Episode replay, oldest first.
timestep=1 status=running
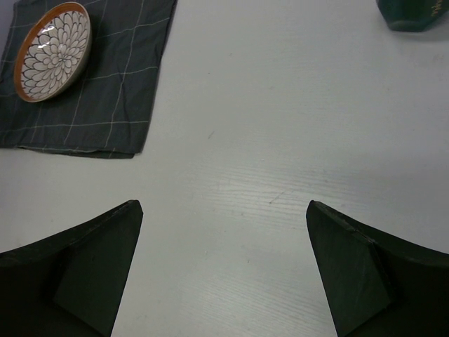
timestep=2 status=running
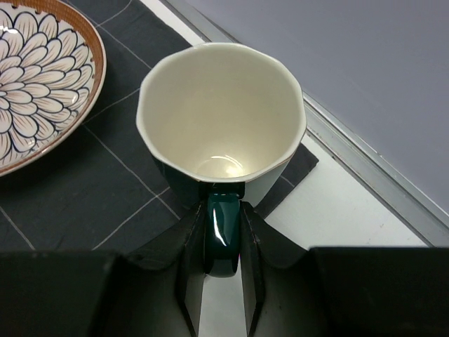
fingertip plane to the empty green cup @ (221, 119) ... 5.7 cm
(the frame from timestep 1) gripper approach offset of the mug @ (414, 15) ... 19.8 cm
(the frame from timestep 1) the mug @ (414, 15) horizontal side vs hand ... Right
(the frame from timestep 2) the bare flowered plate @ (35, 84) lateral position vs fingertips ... 17.0 cm to the left
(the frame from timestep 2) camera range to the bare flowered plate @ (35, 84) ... 24.8 cm
